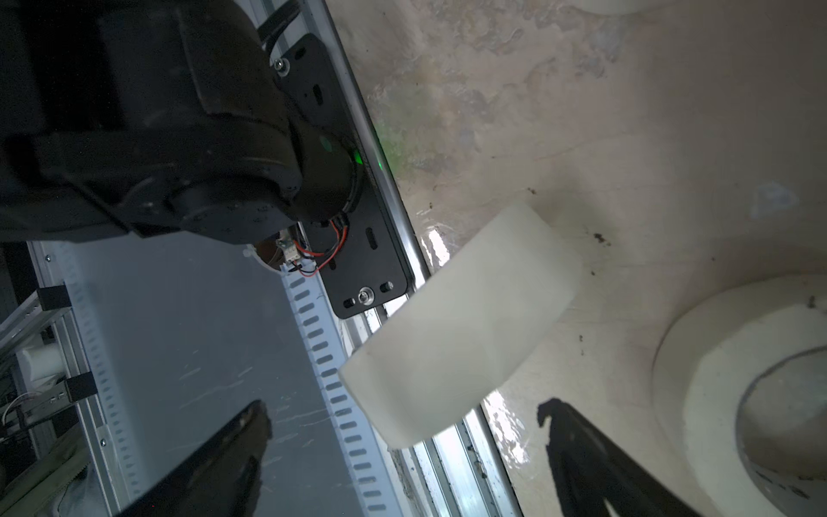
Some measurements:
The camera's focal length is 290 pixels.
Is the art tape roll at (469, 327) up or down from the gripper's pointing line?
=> up
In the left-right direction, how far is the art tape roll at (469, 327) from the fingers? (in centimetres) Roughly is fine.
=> 2 to the right
